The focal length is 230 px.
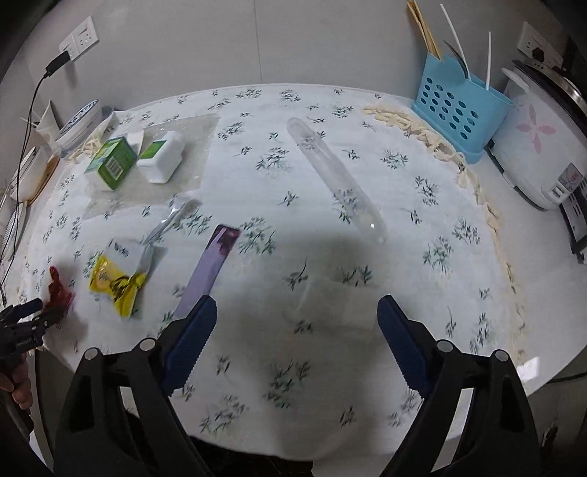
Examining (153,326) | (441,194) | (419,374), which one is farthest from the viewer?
(441,194)

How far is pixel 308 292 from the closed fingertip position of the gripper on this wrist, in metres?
0.063

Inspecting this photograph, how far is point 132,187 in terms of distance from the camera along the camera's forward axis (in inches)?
9.92

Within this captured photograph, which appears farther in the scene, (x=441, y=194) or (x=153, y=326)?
(x=441, y=194)

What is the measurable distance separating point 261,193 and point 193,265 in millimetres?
105

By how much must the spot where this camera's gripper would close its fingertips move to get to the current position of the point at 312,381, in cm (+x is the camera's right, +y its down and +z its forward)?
(1.0, 7.8, 2.7)

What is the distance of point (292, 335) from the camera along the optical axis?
175 millimetres

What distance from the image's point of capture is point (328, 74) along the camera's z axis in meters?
0.348

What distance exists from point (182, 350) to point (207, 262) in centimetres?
13.9

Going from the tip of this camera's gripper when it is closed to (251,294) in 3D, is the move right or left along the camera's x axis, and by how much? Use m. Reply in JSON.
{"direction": "left", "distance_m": 0.043}

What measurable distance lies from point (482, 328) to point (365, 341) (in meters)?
0.137

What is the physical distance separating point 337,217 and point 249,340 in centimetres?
14.5

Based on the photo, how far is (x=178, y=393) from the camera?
0.145m

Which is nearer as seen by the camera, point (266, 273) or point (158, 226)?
point (266, 273)

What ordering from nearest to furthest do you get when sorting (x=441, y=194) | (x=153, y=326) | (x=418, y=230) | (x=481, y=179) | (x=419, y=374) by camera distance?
1. (x=419, y=374)
2. (x=153, y=326)
3. (x=418, y=230)
4. (x=441, y=194)
5. (x=481, y=179)

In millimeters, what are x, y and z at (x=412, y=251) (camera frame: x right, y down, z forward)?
(114, 12, 208)

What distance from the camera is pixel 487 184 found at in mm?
262

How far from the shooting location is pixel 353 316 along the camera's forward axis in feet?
0.594

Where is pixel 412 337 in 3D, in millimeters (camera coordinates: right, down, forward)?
(44, 39, 75)

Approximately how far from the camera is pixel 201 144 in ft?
0.943

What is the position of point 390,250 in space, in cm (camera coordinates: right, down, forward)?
(8.9, 1.1, 20.9)

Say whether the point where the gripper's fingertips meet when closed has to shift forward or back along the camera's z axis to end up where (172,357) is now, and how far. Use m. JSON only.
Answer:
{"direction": "back", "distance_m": 0.066}

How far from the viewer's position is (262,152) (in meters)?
0.274

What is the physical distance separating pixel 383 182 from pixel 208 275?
0.710 feet

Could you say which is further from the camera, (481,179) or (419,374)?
(481,179)

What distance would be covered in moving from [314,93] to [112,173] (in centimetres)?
36.3

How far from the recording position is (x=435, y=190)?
0.245 m
